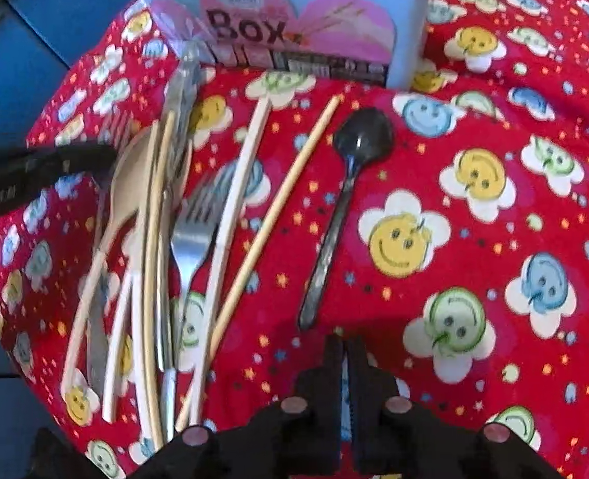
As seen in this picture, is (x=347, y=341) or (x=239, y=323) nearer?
(x=347, y=341)

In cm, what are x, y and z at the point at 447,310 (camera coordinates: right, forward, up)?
(6.4, 12.0, -3.0)

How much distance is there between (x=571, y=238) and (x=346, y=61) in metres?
0.15

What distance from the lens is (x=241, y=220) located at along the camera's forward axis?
156mm

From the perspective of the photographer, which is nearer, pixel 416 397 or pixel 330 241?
pixel 416 397

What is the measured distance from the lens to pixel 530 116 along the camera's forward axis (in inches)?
5.96

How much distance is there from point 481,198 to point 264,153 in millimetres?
112

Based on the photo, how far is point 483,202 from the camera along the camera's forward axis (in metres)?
0.13

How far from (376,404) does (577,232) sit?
0.443 ft

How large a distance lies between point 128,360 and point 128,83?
215 mm

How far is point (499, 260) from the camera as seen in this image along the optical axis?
0.12 m

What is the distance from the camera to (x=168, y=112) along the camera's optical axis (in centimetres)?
17.3

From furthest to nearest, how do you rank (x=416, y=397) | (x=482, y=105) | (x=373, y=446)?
1. (x=482, y=105)
2. (x=416, y=397)
3. (x=373, y=446)

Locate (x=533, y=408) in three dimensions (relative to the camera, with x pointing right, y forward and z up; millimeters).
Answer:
(104, 97, -75)

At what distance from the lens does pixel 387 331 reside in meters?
0.12

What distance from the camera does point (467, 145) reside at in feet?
0.46

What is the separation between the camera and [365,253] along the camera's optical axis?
13.7 cm

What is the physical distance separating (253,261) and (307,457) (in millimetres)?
94

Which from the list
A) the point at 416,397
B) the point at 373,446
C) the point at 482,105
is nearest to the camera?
the point at 373,446

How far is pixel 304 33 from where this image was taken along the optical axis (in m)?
0.15

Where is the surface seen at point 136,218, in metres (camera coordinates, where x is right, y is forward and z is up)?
(-0.095, 0.175, 0.014)

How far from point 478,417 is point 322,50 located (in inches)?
7.92
